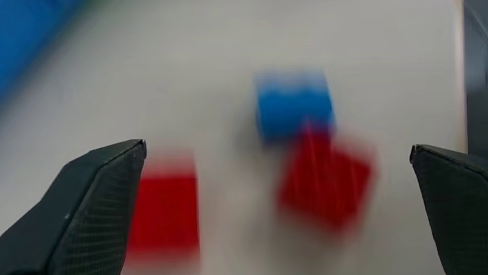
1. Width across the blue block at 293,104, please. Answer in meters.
0.033 meters
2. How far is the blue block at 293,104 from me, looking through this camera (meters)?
0.175 meters
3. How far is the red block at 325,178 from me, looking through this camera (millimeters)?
151 millimeters
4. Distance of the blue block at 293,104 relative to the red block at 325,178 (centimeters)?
4.0 centimeters
